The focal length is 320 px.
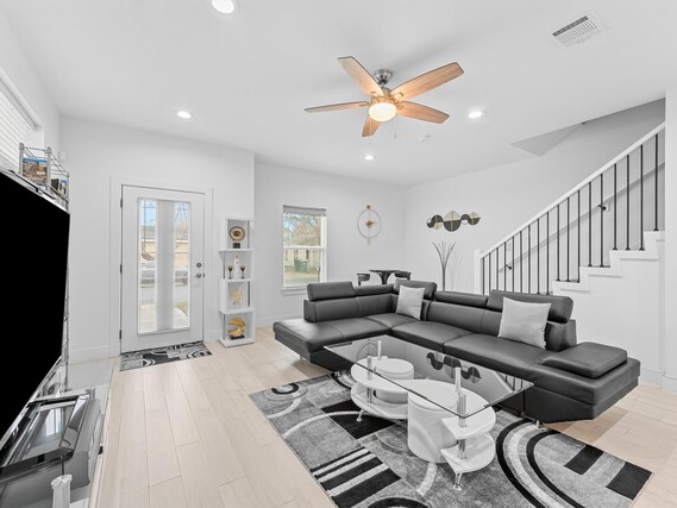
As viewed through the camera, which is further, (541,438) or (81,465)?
(541,438)

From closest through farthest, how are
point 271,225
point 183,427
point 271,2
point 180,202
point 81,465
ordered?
point 81,465 → point 271,2 → point 183,427 → point 180,202 → point 271,225

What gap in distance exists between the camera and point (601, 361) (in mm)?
2299

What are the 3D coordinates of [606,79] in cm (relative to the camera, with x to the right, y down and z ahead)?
(231, -151, 276)

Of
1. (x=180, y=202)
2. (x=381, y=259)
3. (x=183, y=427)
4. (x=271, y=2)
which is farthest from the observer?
(x=381, y=259)

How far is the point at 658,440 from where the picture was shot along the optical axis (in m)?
2.19

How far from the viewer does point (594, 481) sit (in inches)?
70.6

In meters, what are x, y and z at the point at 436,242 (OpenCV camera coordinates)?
(2.04, -0.24, 6.69)

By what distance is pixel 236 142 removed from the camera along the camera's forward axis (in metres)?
4.40

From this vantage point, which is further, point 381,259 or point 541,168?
point 381,259

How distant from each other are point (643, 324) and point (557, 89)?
8.02ft

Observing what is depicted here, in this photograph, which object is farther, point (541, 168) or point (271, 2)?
point (541, 168)

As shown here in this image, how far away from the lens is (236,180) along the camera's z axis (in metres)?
4.68

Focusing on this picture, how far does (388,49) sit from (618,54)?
5.76 feet

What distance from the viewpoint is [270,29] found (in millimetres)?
2191

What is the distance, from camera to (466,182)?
6151 millimetres

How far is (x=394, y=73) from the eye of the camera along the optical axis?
2.69 metres

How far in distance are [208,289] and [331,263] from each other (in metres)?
2.48

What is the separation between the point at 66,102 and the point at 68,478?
3.81 meters

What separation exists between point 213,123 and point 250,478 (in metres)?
3.54

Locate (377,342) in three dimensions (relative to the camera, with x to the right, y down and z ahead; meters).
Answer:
(0.36, 0.82, 2.96)

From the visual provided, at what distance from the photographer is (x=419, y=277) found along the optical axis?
7.01 m

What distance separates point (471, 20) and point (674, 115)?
93.2 inches
